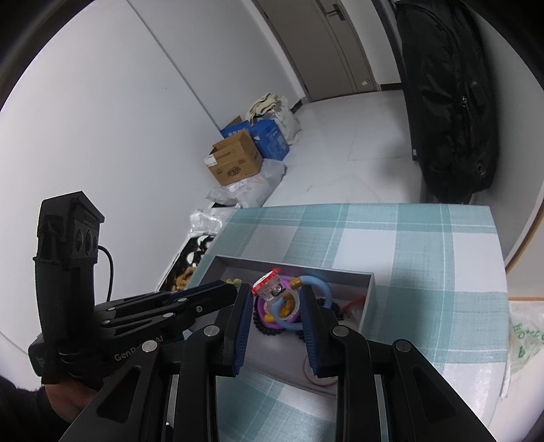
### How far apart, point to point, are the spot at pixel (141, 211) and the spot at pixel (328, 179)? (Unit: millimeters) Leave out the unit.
985

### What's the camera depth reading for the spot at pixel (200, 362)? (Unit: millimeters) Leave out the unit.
56

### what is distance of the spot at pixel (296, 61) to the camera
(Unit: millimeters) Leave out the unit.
1731

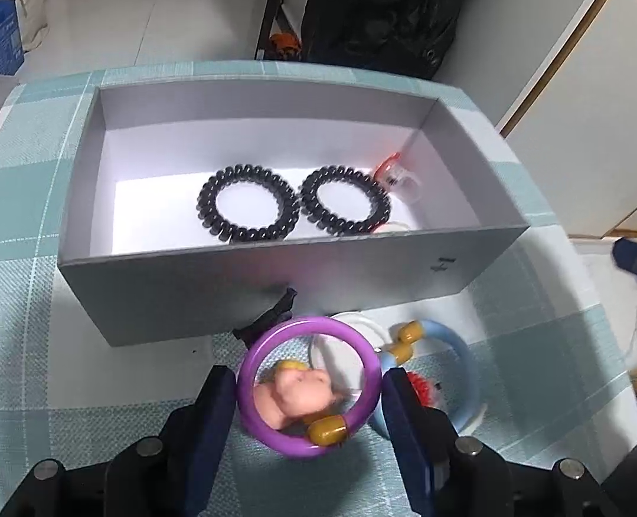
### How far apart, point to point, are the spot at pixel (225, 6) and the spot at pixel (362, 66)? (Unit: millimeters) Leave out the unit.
1324

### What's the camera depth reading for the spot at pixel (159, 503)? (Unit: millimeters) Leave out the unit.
58

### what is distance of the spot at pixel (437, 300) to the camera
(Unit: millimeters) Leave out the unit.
188

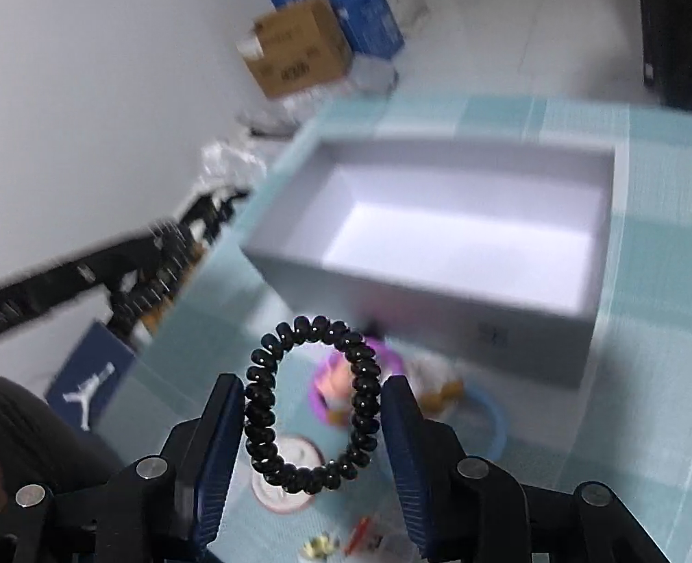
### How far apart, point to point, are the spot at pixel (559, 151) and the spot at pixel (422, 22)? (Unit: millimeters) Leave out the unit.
1598

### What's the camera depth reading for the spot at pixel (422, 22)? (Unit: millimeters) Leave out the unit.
1443

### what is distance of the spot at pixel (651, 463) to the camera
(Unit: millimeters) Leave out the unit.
137

